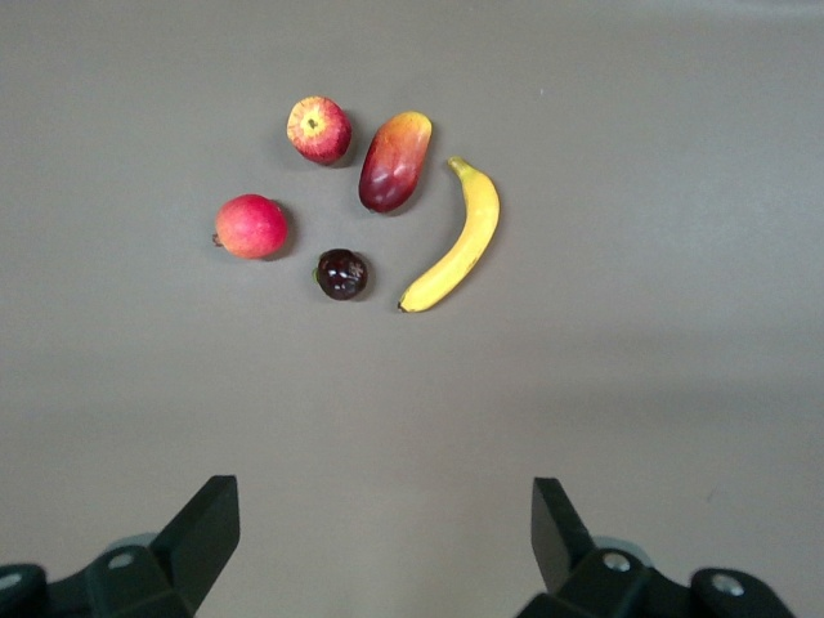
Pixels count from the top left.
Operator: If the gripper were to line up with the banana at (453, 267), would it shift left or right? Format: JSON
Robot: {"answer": "right"}
